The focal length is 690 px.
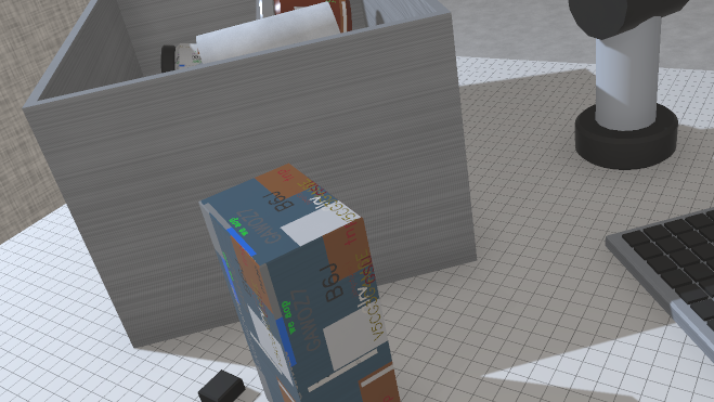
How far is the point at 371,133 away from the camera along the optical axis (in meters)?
0.524

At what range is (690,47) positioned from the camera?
2.556 meters

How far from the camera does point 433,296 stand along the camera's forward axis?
571mm

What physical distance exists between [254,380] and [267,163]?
6.48 inches

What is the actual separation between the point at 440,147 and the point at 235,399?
0.244m

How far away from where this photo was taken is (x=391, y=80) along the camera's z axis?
0.506m

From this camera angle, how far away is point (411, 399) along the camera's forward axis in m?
0.481

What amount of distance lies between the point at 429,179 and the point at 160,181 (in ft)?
0.675

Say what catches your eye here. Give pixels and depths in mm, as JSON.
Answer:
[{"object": "block", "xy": [221, 390], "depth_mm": 502}, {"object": "box", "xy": [309, 313], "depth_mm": 377}]

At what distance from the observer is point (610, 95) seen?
2.189ft

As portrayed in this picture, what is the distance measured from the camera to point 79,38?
2.037 ft

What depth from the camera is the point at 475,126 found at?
820 mm

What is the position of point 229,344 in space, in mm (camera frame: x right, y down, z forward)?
(-104, 116, 565)

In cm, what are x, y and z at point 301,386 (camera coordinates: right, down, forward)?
(-3.1, 10.5, 39.4)

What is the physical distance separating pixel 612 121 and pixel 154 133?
0.439 m
